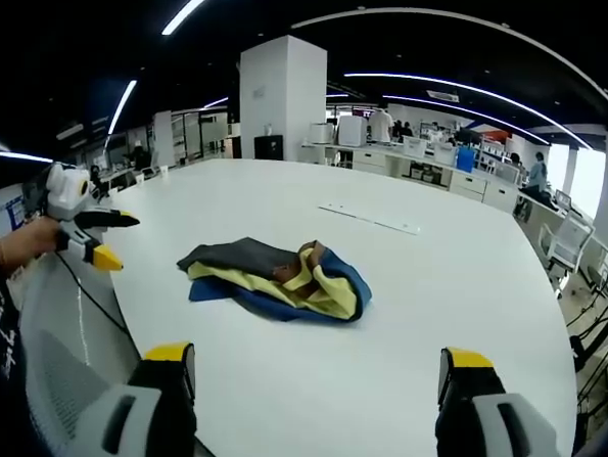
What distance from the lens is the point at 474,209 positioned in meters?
0.705

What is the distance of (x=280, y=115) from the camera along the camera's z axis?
2.644m

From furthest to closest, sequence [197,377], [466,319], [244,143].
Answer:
1. [244,143]
2. [466,319]
3. [197,377]

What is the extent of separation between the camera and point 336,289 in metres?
0.265

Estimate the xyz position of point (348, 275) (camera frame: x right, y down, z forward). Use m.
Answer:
(0.061, 0.063, 0.281)

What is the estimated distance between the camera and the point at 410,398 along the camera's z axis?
0.517 feet

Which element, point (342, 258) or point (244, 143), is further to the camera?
point (244, 143)

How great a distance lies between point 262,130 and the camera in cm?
288.2

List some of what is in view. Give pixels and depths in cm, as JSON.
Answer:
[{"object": "pale strip", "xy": [368, 219], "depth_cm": 56.7}]

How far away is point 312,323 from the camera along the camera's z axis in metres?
0.268

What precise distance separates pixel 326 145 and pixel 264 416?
2710mm

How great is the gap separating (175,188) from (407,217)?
1079 millimetres

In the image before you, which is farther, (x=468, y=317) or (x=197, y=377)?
(x=468, y=317)

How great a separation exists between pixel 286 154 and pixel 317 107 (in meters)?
0.995

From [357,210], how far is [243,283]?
424mm

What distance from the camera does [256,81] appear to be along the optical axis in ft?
8.625

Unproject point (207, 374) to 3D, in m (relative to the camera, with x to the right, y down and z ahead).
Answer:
(-0.115, 0.166, 0.190)

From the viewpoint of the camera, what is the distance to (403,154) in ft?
6.886
